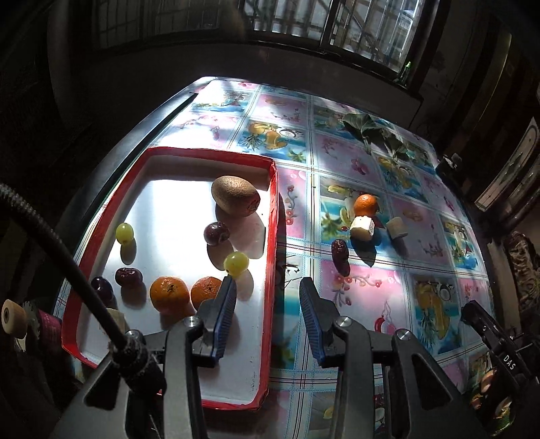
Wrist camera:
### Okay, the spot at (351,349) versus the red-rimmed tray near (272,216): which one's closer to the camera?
The spot at (351,349) is nearer.

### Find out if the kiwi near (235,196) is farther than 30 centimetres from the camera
no

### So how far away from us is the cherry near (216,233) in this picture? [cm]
The cherry near (216,233) sits about 21 centimetres away.

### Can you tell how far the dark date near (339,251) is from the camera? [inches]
Around 9 inches.

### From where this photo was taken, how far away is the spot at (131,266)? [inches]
Close to 8 inches.

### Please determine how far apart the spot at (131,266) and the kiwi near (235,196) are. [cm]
It comes to 14 centimetres.

